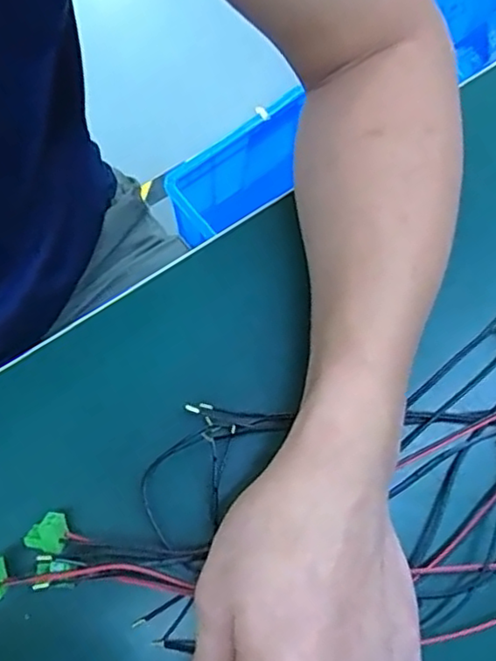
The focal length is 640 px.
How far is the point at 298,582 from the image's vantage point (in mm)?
240

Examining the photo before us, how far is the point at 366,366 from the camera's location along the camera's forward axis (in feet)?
0.90

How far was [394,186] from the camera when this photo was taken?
29.9cm

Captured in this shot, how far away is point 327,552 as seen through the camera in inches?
9.73

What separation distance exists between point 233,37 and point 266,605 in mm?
926

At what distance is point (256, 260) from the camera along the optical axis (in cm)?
36.1

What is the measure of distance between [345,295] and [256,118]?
0.81m

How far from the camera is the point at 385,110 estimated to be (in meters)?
0.31

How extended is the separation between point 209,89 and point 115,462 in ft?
2.64

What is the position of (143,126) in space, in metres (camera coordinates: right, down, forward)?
(-0.170, -0.332, 1.045)

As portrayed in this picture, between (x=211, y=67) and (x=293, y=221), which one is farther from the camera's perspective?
(x=211, y=67)

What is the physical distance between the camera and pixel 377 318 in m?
0.28

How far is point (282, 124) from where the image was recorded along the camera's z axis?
105.9 cm

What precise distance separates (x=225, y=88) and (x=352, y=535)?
2.955 feet

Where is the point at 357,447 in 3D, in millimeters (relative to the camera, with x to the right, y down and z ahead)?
(46, 49, 265)

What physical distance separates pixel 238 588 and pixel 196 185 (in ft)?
2.76

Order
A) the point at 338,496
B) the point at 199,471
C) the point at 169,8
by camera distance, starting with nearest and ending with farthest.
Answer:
the point at 338,496
the point at 199,471
the point at 169,8

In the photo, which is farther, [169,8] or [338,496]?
[169,8]

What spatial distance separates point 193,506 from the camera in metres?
0.32

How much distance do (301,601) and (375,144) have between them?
0.21 meters

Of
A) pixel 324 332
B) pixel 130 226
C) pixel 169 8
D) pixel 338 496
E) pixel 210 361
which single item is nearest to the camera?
pixel 338 496

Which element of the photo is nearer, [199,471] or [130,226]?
[199,471]

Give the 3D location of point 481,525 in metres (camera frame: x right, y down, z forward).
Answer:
(0.121, 0.100, 0.326)
